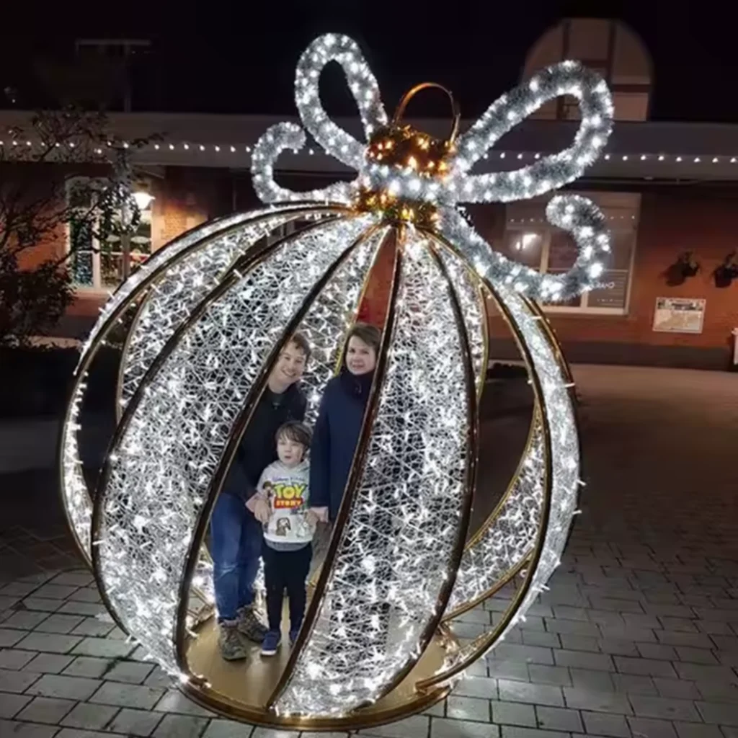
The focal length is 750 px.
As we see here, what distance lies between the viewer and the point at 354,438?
3.08 m

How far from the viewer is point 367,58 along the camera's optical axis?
12.6 m

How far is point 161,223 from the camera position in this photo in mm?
13570

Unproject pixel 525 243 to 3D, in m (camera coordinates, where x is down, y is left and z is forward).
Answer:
(-2.32, -2.87, 13.80)

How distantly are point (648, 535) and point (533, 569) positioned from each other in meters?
3.05

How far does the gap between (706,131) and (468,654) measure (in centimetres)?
922

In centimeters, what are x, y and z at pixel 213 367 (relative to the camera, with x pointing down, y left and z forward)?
(0, 62, 299)

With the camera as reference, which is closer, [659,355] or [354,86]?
[354,86]

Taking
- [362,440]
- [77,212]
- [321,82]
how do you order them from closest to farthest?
[362,440]
[77,212]
[321,82]

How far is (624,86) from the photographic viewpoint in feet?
42.6

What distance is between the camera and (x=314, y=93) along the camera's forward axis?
10.5 feet

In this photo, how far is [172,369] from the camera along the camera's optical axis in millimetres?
2904

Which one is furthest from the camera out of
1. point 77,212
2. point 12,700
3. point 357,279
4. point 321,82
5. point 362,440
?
point 321,82

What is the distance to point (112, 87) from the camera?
38.4 ft

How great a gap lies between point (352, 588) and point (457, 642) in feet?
3.96

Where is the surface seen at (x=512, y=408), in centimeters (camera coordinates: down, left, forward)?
(50, -179, 938)

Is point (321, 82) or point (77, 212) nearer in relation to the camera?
point (77, 212)

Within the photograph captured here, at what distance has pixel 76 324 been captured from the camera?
44.2 feet

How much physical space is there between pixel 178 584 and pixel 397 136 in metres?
1.90

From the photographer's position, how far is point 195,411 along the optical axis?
9.84 ft

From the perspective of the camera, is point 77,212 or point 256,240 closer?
point 256,240

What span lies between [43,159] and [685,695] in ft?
27.0

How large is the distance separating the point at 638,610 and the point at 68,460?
124 inches
